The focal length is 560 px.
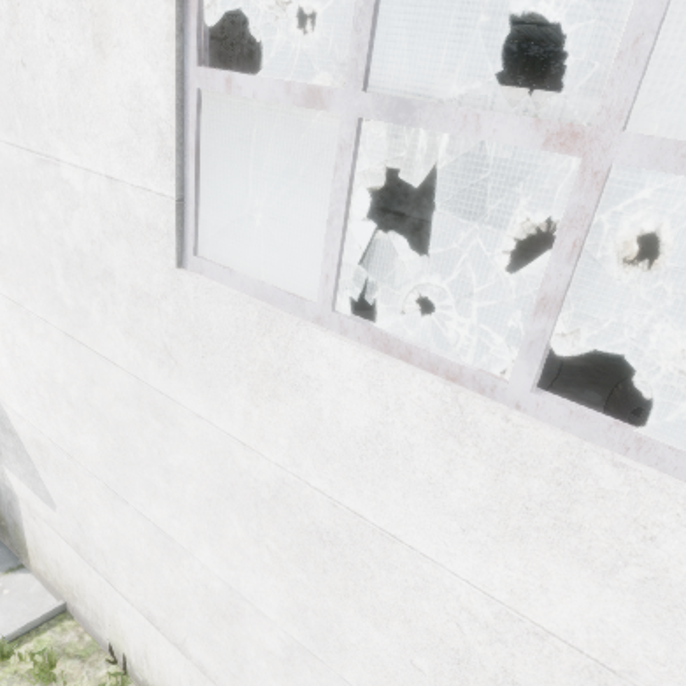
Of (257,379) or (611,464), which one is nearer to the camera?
(611,464)

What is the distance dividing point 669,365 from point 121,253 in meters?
14.1

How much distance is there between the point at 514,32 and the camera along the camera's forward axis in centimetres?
1681

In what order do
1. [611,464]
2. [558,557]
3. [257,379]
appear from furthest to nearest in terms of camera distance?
1. [257,379]
2. [558,557]
3. [611,464]

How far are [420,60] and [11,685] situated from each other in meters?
19.9

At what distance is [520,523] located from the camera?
8.13 feet

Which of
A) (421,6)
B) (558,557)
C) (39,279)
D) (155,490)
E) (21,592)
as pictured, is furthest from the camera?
(421,6)

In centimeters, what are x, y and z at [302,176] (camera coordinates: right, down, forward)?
(-124, -490, 1793)

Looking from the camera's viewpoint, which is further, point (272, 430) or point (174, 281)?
point (174, 281)

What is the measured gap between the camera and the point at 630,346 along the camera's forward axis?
56.6 feet

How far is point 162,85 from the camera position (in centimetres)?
330

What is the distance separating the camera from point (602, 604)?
7.59 feet

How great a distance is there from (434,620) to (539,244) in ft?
55.9

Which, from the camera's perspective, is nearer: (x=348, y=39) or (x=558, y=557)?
(x=558, y=557)

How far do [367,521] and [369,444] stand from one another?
1.59 feet

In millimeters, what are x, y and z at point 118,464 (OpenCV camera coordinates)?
(-1948, 1070, 4724)

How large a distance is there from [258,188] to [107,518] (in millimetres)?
12946

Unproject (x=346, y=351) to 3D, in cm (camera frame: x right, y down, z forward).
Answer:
(2, 6, 289)

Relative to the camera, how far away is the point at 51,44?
12.7 feet

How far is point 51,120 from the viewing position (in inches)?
160

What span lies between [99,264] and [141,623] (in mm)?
3578

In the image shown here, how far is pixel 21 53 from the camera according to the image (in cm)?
410

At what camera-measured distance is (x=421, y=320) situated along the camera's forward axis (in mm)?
18500
